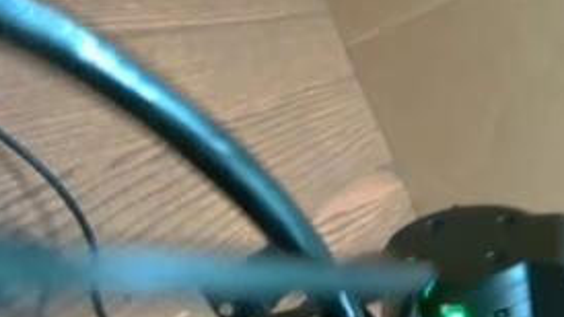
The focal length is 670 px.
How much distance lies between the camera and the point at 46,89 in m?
0.45

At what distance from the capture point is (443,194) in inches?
33.65

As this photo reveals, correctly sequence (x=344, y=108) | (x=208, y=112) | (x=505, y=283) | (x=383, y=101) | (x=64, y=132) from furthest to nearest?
(x=383, y=101), (x=344, y=108), (x=208, y=112), (x=64, y=132), (x=505, y=283)

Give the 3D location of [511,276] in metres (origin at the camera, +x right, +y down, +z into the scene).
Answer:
(0.074, 0.038, 0.208)

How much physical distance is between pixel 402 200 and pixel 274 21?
0.28m

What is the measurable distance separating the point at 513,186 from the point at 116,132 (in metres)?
0.52

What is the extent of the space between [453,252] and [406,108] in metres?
0.65

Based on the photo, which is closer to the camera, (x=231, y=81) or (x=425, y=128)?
(x=231, y=81)

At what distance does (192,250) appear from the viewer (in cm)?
50.7

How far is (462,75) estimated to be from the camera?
808mm

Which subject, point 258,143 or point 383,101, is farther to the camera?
point 383,101

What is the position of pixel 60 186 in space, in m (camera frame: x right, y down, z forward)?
(-0.133, 0.018, 0.433)

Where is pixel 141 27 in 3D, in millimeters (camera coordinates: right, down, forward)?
(-107, -101, 552)

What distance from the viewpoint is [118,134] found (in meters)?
0.49

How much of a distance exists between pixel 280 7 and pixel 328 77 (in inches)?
3.85

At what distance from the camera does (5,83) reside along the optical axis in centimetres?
42.9

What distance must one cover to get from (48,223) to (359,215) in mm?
396

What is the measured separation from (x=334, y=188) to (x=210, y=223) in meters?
0.22

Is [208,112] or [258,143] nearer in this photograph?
[208,112]

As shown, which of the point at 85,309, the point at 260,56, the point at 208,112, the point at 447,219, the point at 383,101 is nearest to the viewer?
the point at 447,219

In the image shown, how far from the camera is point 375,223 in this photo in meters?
0.77

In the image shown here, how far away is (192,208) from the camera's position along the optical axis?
0.52 metres

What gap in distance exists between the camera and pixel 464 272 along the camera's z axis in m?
0.21
